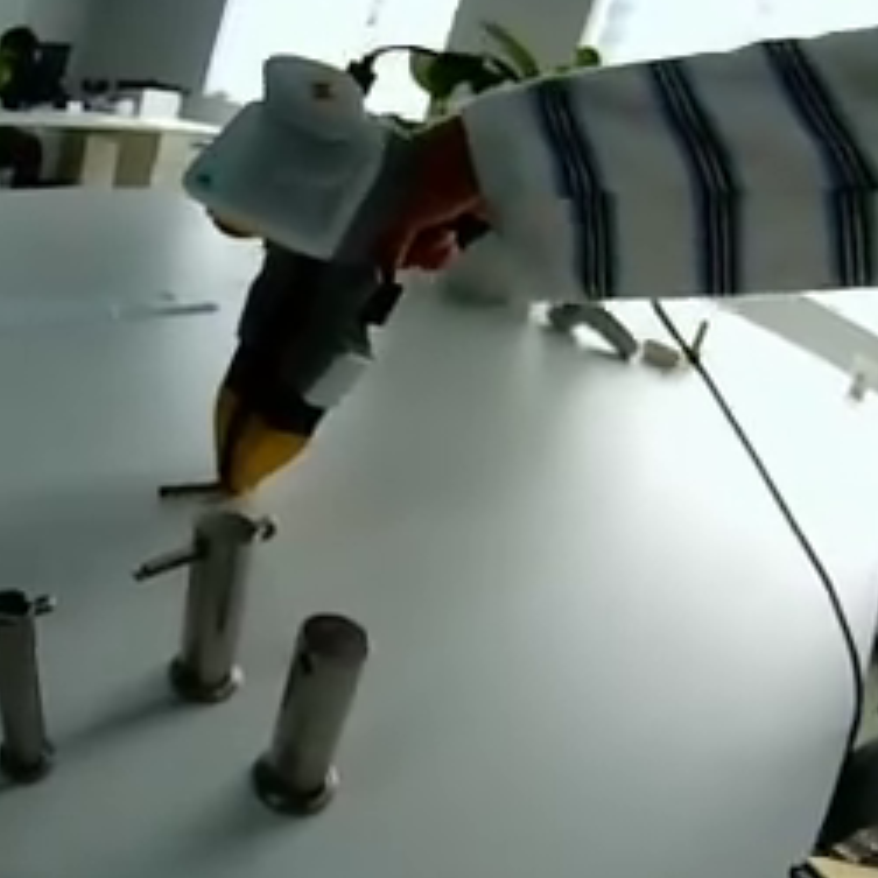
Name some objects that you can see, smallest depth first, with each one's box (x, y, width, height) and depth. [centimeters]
metal cylindrical pin: [252, 616, 115, 199]; 21.4 cm
metal cylindrical pin: [171, 511, 102, 192]; 24.3 cm

